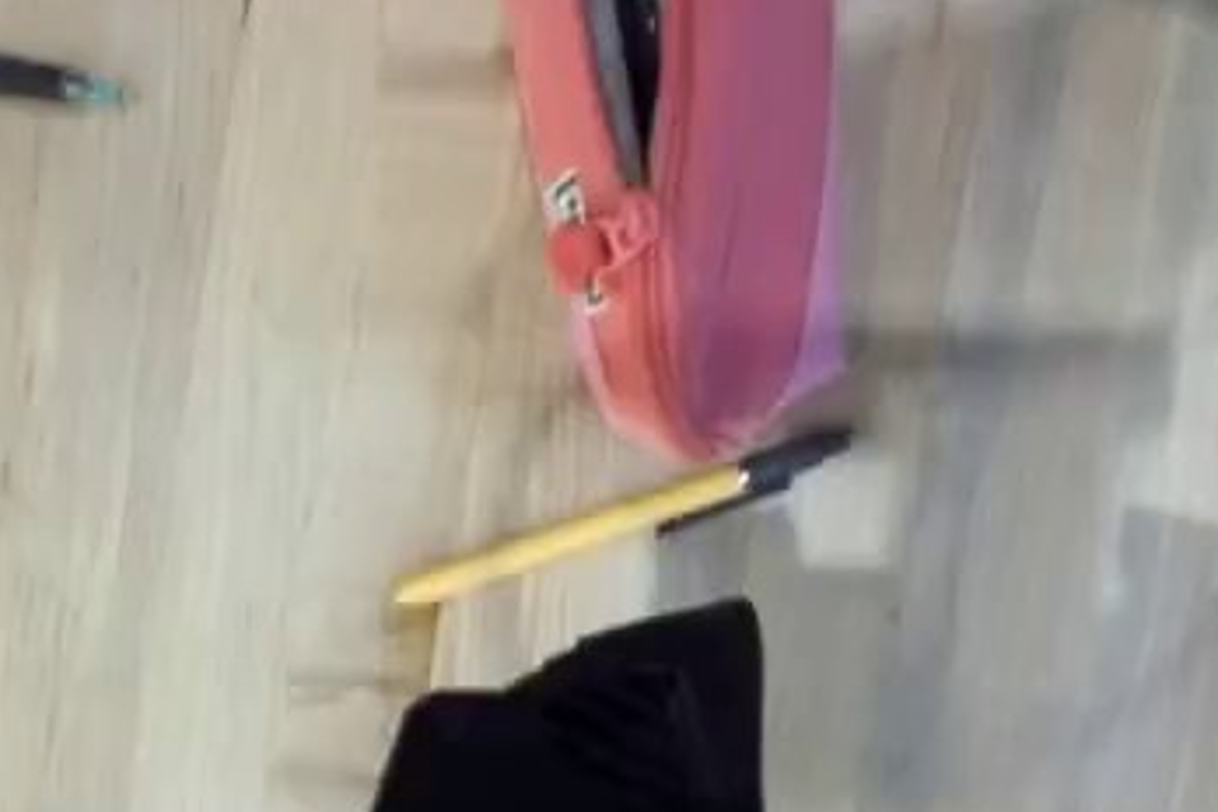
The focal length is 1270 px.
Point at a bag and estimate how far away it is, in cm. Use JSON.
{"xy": [677, 82], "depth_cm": 29.4}
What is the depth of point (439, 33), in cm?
38.9
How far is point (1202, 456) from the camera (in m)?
0.38
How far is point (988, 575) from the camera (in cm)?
38.5
